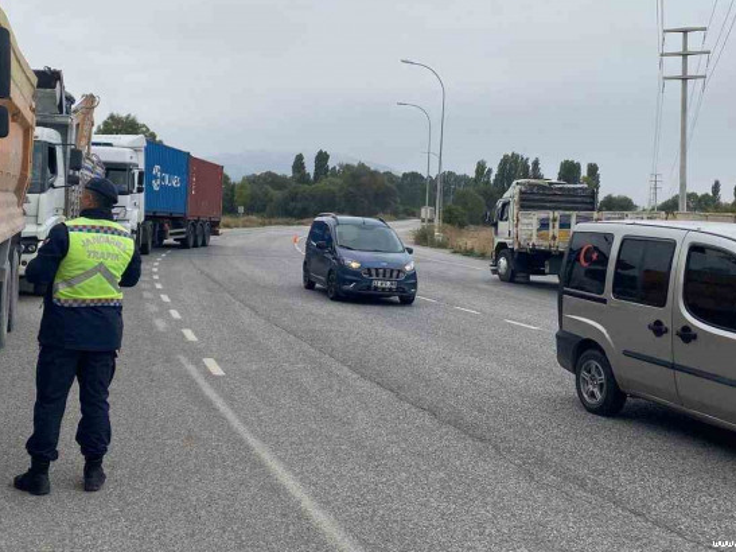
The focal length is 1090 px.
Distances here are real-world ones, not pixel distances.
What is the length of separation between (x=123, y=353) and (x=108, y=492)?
19.3 feet

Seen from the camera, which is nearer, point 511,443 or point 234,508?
point 234,508

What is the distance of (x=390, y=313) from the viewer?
17994 mm

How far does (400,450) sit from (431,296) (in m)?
14.8

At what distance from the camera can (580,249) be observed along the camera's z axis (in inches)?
369

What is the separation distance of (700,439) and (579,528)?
2.85 m

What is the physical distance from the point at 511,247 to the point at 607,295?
19.6 m

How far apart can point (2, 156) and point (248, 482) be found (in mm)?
4860

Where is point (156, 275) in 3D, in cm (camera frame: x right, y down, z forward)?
(-482, -1, 2475)

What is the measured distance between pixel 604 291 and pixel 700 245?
43.0 inches

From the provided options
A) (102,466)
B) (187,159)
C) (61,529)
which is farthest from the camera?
(187,159)

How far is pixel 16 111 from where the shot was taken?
1080 cm

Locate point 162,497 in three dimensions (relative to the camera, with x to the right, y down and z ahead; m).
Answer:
(-1.14, 1.23, 6.02)

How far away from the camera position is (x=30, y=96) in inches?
486

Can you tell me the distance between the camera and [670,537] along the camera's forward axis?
5.61 meters

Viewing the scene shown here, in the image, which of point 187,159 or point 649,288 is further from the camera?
point 187,159

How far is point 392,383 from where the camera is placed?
1046 centimetres

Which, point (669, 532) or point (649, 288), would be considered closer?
point (669, 532)

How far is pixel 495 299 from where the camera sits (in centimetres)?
2236

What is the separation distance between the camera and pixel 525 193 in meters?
28.3

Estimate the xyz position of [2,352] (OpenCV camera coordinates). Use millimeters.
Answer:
(-3918, 815, 11509)

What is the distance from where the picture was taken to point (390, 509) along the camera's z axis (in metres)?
5.94

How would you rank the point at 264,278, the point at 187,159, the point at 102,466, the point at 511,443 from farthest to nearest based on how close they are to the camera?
the point at 187,159 > the point at 264,278 > the point at 511,443 > the point at 102,466
